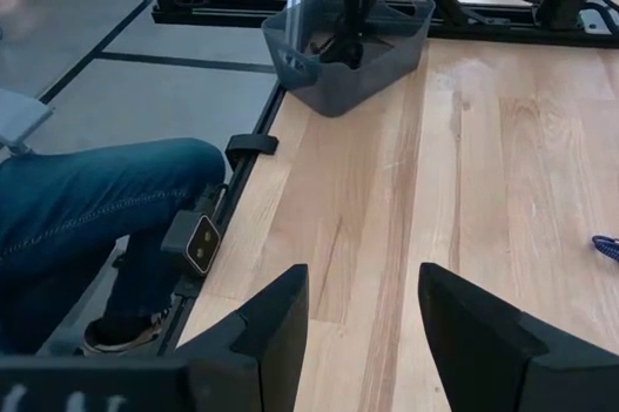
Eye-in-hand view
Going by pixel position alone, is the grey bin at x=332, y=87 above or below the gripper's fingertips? above
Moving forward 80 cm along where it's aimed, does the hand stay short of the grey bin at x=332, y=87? no
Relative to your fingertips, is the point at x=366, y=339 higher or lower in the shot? lower
